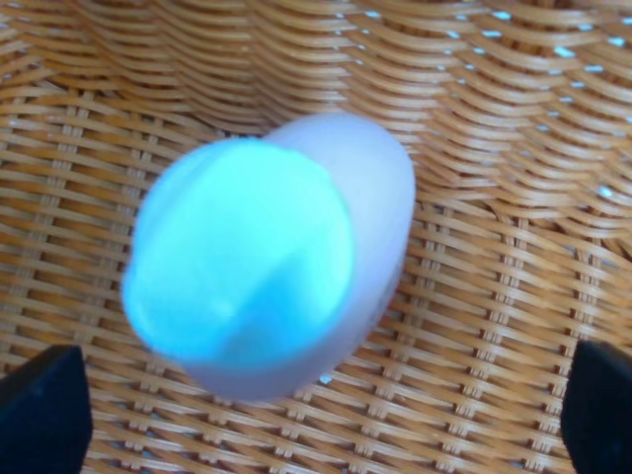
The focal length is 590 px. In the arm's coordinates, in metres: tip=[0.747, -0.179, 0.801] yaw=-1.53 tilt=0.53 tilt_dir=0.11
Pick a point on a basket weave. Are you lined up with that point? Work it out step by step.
Basket weave: at (506, 96)
Spot straight below the gripper: (337, 368)
Offset right in the image ≈ 0.041 m
Offset up in the image ≈ 0.066 m
Image right, in the arm's axes = (cos(yaw), sin(yaw)) = (cos(-1.53), sin(-1.53)) = (0.041, -0.999)
Image up, in the arm's axes = (-sin(yaw), cos(yaw)) = (0.999, 0.041)
Move = offset right * image right + offset up * image up = 0.041 * (0.041, -0.999) + 0.066 * (0.999, 0.041) = (0.068, -0.038) m
New position = tip + move = (0.747, -0.179) + (0.068, -0.038) = (0.815, -0.217) m
Length of the move = sqrt(0.068^2 + (-0.038)^2) = 0.078 m
Lined up (within 0.02 m)? 0.078 >= 0.02, so no
